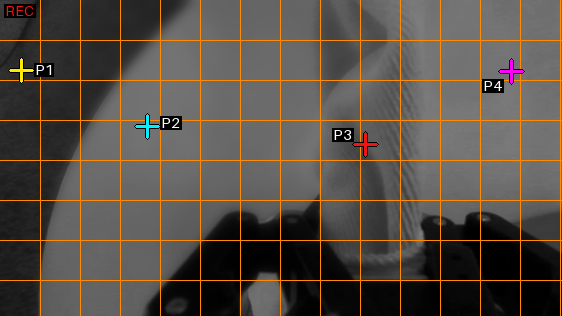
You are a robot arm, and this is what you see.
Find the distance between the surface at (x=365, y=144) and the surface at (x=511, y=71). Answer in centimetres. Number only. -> 33.7
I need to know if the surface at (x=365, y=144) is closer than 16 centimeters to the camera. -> yes
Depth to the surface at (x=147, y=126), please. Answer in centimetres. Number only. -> 42.4
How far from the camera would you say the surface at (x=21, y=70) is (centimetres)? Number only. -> 125.7
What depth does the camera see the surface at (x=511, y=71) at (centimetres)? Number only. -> 35.7
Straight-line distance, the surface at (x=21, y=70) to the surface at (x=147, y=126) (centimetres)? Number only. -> 121.0
